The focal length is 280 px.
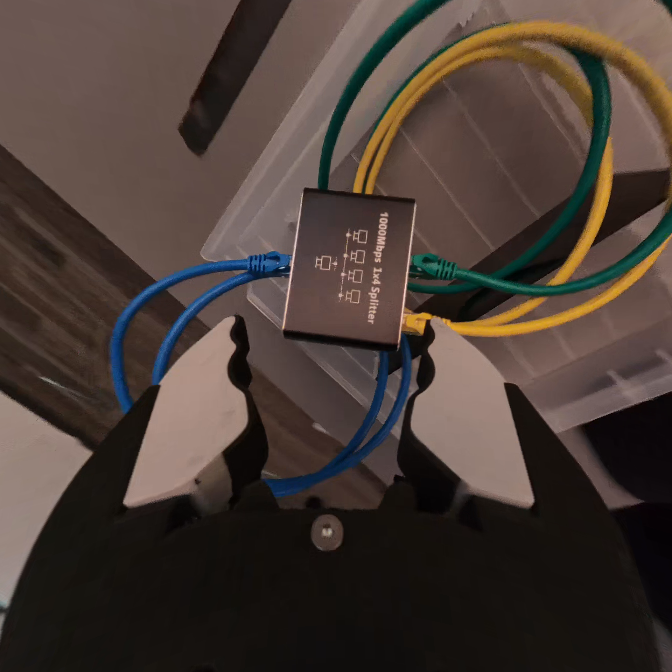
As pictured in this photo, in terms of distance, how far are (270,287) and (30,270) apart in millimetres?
1769

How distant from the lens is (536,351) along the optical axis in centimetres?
25.7

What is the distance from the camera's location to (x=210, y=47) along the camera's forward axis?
0.196 meters

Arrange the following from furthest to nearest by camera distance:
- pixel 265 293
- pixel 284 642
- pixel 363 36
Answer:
pixel 265 293 > pixel 363 36 > pixel 284 642

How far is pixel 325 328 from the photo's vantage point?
0.485 ft

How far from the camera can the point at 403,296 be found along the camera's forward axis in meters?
0.147

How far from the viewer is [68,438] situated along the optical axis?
1.829 m

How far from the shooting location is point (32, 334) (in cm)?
150.2

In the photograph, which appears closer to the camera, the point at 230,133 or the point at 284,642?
the point at 284,642

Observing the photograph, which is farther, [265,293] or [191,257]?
[191,257]

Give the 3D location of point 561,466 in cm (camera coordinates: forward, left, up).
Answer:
(6.4, -5.1, -3.0)

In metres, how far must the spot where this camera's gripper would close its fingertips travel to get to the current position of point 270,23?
0.203

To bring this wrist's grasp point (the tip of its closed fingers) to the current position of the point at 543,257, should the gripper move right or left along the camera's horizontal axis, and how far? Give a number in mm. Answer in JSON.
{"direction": "right", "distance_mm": 124}

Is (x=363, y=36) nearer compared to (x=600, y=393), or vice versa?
(x=363, y=36)

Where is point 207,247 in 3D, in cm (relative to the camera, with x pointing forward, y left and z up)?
(15.7, 7.2, 4.9)

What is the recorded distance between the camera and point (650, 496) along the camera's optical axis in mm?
299

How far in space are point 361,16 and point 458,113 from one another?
114mm

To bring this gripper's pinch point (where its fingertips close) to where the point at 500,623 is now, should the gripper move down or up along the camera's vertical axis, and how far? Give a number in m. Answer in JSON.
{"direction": "down", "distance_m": 0.050}

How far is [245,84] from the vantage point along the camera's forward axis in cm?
20.2

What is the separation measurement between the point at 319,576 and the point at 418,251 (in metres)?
0.228

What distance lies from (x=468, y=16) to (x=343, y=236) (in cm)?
15.2

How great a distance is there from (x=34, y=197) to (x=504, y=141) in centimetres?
162.9

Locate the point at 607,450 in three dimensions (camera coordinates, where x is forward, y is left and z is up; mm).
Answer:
(281, -271, -115)

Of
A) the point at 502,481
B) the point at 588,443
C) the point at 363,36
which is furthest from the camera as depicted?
the point at 588,443

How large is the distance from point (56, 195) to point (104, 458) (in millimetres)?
1539

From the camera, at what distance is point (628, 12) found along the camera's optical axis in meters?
0.128

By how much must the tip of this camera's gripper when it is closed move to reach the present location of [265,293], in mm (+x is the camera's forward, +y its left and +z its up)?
(29, 43, 17)
